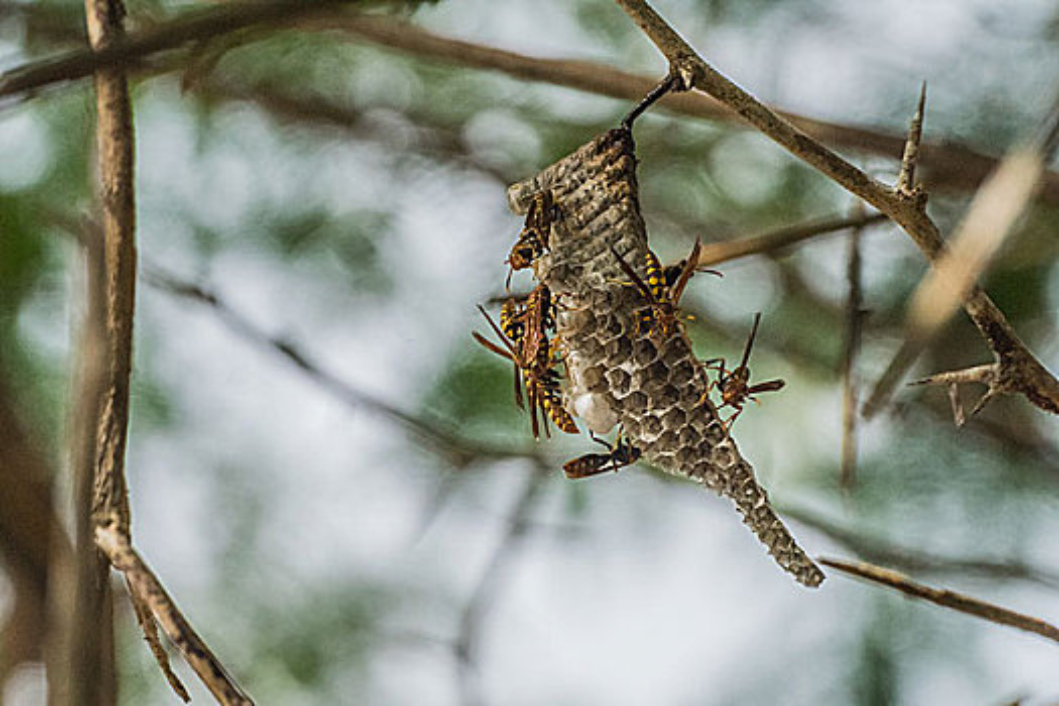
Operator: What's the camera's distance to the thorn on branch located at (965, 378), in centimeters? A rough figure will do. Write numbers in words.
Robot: Thirty-four centimetres.
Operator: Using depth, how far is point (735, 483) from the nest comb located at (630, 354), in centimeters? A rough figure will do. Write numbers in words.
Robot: Three centimetres.
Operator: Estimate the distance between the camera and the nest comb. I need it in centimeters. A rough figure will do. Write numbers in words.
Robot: Thirty-three centimetres.
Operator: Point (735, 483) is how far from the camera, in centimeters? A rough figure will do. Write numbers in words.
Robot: Thirty-three centimetres.
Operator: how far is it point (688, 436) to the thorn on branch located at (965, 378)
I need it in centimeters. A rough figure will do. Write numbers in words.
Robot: Six centimetres.
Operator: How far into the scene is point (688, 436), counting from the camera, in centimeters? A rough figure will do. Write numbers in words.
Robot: Thirty-three centimetres.
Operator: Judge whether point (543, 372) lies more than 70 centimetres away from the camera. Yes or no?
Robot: No.
